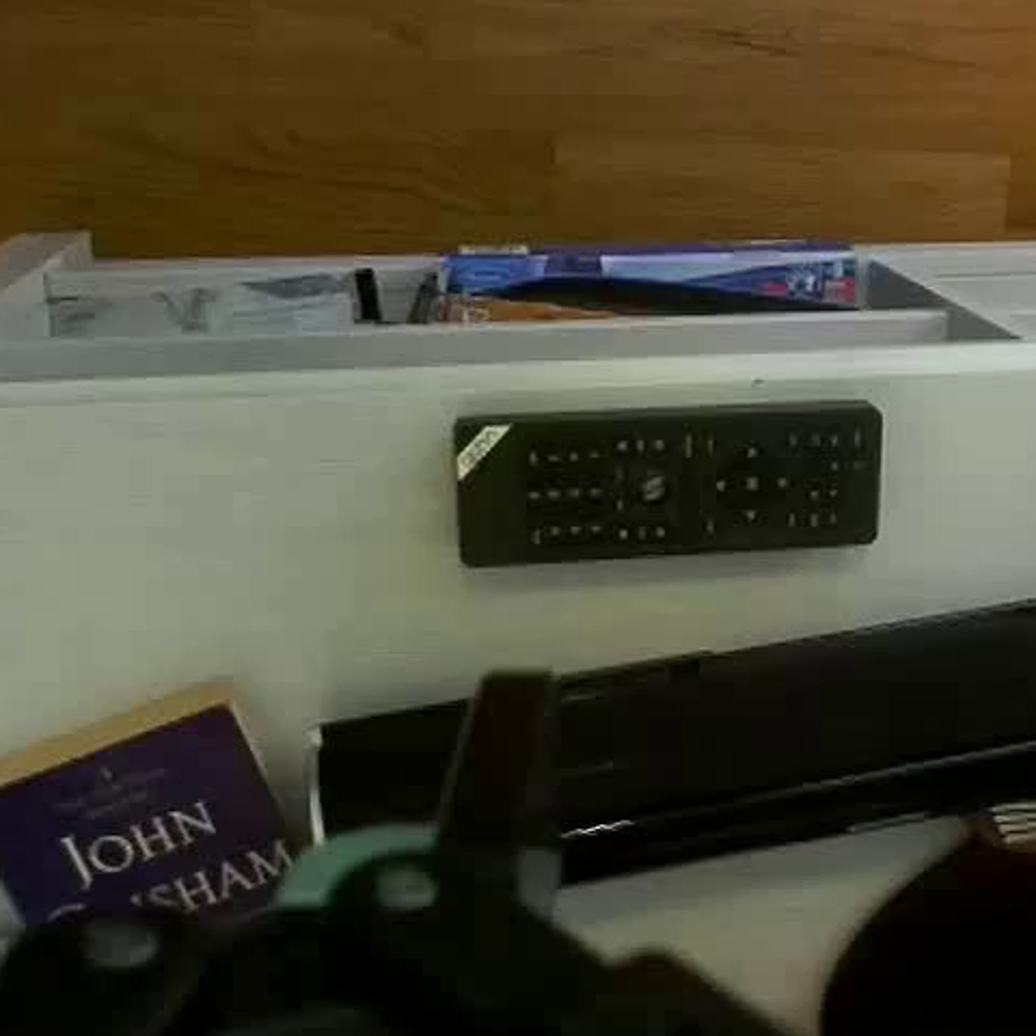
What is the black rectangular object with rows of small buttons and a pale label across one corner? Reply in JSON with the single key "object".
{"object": "remote control"}
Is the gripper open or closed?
It looks open.
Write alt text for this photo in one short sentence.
A black remote control and a John Grisham book lie on a white surface beside an open drawer, above a wooden floor.
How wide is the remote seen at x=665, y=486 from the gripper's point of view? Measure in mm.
56
